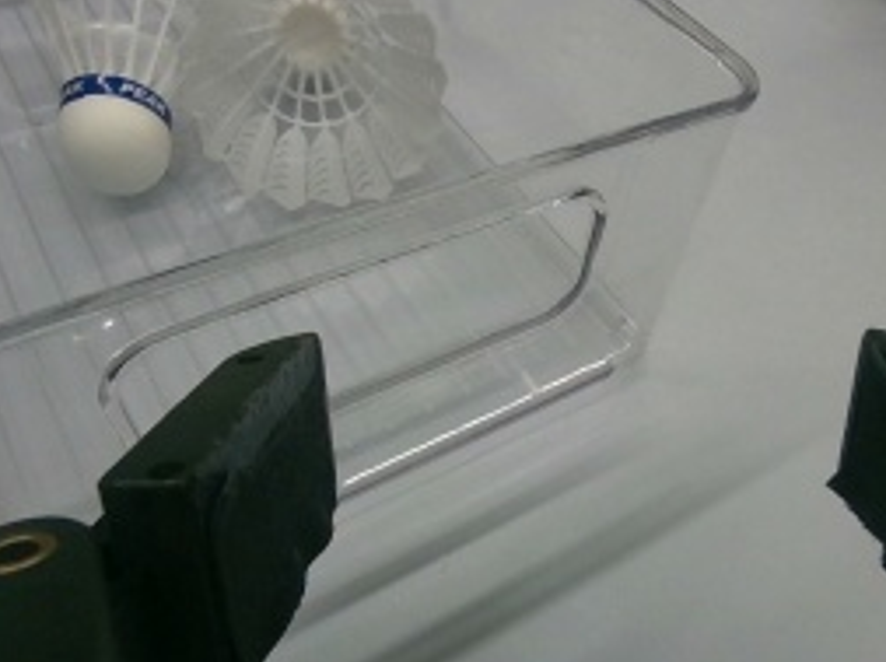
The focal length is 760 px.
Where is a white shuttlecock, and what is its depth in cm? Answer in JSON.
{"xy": [309, 92], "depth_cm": 22.5}
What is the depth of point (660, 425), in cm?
18.7
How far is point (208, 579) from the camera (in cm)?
7.1
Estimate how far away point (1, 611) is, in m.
0.062
